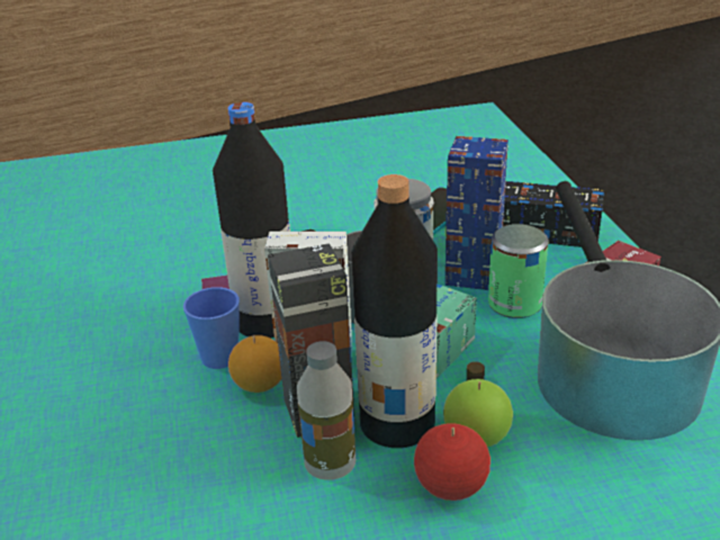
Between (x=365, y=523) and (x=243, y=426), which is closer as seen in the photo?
(x=365, y=523)

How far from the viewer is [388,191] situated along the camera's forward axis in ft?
2.577

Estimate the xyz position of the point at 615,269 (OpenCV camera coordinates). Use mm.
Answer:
(319, -1, 1029)

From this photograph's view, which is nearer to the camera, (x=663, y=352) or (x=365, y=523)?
(x=365, y=523)

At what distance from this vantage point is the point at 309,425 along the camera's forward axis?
85.3 centimetres

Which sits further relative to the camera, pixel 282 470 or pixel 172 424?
pixel 172 424

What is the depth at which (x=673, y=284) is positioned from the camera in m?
1.004

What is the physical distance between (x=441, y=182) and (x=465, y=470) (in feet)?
2.465

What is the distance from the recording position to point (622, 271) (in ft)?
3.375

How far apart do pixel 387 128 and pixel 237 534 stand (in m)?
1.043

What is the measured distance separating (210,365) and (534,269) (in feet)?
1.437

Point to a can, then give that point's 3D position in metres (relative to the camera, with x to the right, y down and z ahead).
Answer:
(518, 270), at (0.207, 0.001, 1.078)

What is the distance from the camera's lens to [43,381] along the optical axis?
1047 mm

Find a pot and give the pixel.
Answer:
[627, 327]

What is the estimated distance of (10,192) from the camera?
150.9cm

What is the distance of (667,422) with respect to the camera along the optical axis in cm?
91.1

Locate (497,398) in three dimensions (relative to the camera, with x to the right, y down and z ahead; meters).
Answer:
(0.149, 0.139, 0.892)

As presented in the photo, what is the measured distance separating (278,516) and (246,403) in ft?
0.603

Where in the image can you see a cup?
(214, 330)

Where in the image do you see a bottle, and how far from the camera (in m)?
(326, 414), 0.839 m

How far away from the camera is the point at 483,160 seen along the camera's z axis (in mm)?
1078
